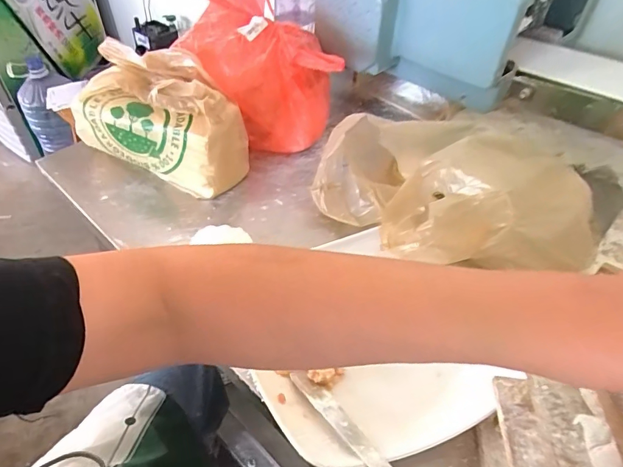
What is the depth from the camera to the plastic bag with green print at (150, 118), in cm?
60.3
